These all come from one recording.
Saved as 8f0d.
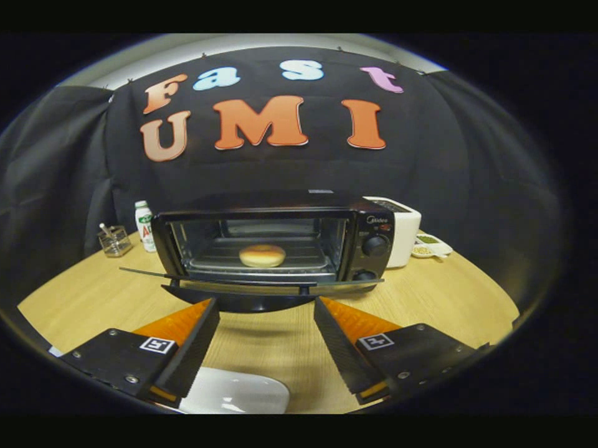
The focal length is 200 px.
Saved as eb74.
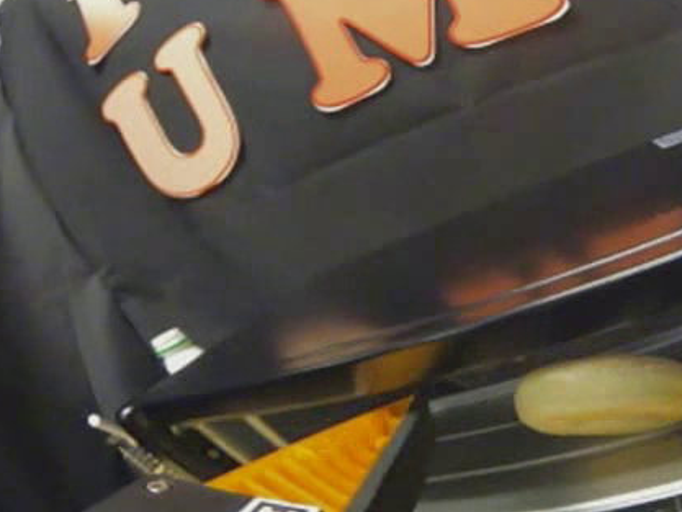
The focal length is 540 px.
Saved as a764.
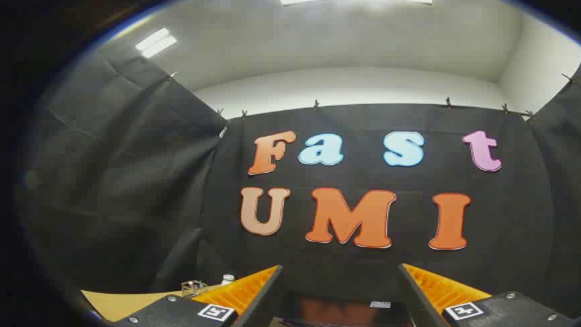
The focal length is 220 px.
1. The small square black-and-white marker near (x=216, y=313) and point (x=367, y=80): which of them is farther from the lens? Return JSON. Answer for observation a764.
{"value": "point (x=367, y=80)"}
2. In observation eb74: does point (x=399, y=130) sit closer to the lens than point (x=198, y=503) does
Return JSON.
{"value": false}
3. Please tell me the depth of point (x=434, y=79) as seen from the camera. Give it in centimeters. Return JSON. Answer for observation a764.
{"value_cm": 186.0}
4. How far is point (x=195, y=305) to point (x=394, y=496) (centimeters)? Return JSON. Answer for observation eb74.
{"value_cm": 99.9}
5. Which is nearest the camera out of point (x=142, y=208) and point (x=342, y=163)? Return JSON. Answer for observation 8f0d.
{"value": "point (x=142, y=208)"}
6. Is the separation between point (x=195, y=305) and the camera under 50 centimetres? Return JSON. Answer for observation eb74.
{"value": false}
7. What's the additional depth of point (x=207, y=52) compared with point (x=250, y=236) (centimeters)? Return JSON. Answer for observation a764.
{"value_cm": 111.2}
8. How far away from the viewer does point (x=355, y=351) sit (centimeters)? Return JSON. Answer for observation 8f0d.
{"value_cm": 7.3}
